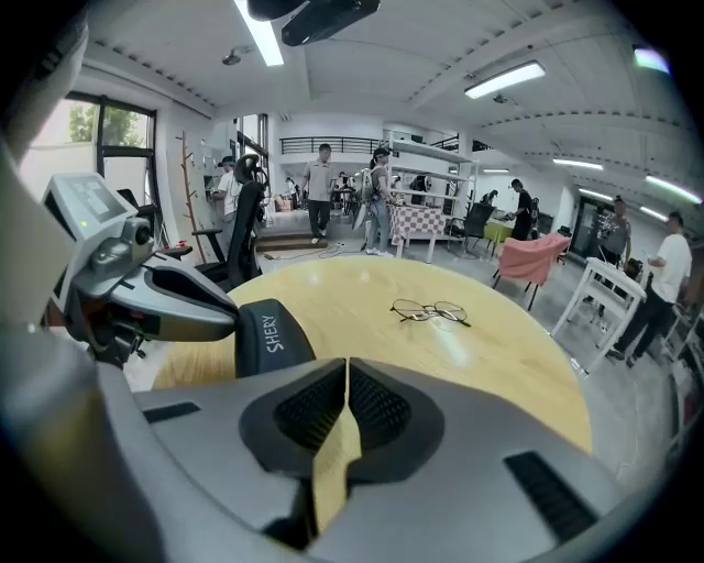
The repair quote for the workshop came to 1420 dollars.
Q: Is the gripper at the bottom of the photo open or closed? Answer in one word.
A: Closed
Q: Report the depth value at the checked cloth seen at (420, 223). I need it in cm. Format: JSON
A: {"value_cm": 197}
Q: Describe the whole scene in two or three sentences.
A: A robot gripper is seen up close over a round, light wooden table with a pair of glasses and a dark case marked SHERY on it. Behind the table is a large white room with chairs, shelves and small tables, where several people are standing or walking. Another robot gripper reaches in from the left.
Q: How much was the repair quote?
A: The repair quote was 1420 dollars.
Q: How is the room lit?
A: Bright ceiling lights and daylight from windows.
